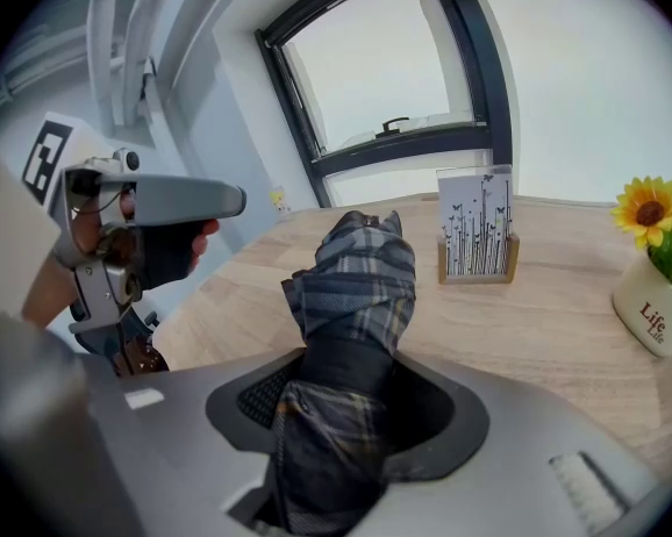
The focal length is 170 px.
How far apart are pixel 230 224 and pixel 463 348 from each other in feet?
4.450

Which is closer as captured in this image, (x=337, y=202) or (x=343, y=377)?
(x=343, y=377)

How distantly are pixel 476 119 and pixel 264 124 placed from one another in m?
0.887

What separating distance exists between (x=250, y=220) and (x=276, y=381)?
45.12 inches

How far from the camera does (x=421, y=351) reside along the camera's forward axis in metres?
0.162

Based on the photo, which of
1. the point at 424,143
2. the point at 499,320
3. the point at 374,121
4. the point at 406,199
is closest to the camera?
the point at 499,320

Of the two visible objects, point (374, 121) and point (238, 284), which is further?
point (374, 121)

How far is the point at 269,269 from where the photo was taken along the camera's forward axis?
433 millimetres

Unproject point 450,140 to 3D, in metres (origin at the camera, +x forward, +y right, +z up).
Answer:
(0.493, 0.431, 0.490)

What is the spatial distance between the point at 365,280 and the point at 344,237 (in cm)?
3.0

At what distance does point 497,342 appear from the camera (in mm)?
131

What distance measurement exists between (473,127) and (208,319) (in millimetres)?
998

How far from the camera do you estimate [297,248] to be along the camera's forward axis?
18.66 inches

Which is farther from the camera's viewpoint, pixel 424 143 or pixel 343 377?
pixel 424 143

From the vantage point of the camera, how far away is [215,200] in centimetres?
10.2

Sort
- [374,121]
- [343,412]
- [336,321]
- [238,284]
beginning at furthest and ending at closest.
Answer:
[374,121] → [238,284] → [336,321] → [343,412]

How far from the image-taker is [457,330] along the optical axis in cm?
16.1

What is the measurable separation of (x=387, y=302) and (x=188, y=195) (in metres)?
0.137

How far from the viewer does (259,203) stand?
0.877 meters

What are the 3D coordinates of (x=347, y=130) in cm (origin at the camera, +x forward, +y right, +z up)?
(73.7, 4.7, 69.0)

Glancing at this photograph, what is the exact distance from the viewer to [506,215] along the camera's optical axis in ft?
0.481

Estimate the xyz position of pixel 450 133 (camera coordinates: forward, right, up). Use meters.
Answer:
(0.477, 0.425, 0.511)

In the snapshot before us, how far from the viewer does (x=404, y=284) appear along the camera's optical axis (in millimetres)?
95
